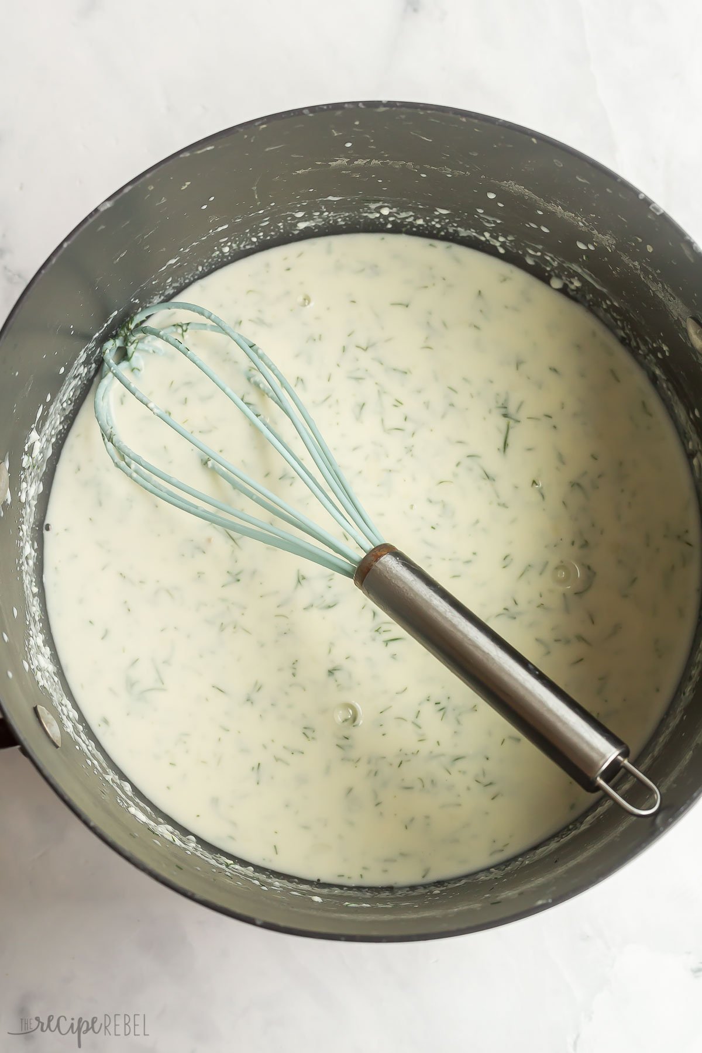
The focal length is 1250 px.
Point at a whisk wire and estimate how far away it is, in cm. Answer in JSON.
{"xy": [223, 465], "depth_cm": 43.8}
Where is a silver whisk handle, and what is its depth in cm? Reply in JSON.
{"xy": [497, 673], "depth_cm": 41.4}
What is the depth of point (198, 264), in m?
0.493
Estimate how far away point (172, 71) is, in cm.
49.5
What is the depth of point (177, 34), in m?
0.495
